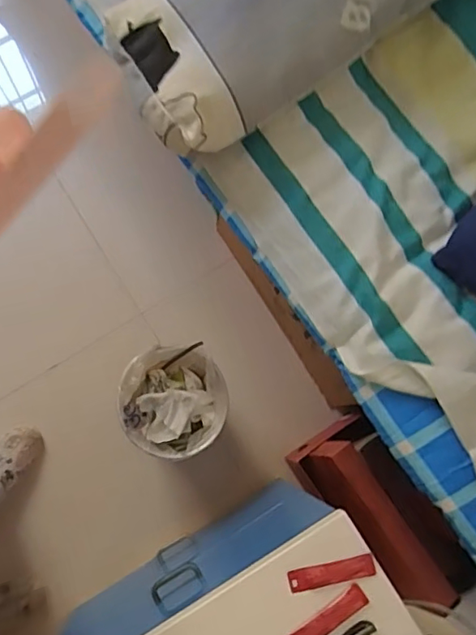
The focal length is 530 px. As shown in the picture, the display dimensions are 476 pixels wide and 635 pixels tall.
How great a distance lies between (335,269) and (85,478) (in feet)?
2.503

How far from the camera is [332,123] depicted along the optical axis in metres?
0.685

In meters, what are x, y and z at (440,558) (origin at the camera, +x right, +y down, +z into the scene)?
(0.304, 0.370, 0.850)

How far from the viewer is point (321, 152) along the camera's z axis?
0.686m

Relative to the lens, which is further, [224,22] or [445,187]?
[445,187]

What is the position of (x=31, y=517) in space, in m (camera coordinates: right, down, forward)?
(-0.444, 0.428, 1.091)

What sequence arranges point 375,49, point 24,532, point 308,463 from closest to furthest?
point 375,49
point 308,463
point 24,532

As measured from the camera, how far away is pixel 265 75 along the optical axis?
0.628 metres

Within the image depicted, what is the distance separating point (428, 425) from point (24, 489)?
2.457 ft

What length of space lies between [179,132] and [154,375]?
45.6 cm

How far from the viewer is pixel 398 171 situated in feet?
2.248

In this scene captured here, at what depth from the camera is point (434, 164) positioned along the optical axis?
697 mm

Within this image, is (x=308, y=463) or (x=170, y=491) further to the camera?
(x=170, y=491)

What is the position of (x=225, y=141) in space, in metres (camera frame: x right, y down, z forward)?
(-0.020, -0.210, 0.646)

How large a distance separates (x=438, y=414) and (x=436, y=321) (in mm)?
105

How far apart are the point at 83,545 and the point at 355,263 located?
2.764ft

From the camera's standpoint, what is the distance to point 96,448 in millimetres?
1145

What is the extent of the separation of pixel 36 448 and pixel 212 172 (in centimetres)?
62.6

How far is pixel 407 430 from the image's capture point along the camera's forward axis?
2.115 ft

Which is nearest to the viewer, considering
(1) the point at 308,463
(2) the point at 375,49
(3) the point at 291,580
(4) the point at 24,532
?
(3) the point at 291,580

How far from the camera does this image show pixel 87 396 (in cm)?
113.5

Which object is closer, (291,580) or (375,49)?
(291,580)

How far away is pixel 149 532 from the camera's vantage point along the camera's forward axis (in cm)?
112.4
